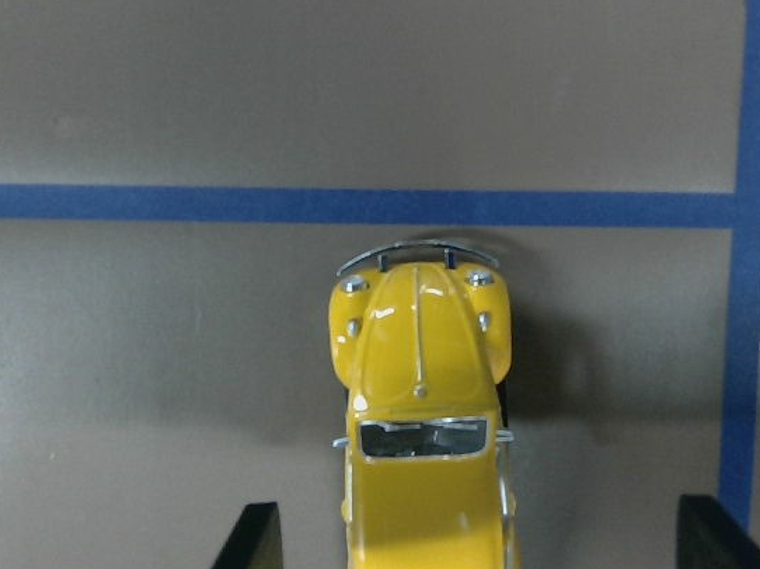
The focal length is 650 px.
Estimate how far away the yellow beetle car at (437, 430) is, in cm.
16.2
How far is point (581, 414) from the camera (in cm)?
19.2
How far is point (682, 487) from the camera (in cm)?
19.3
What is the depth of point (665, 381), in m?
0.19
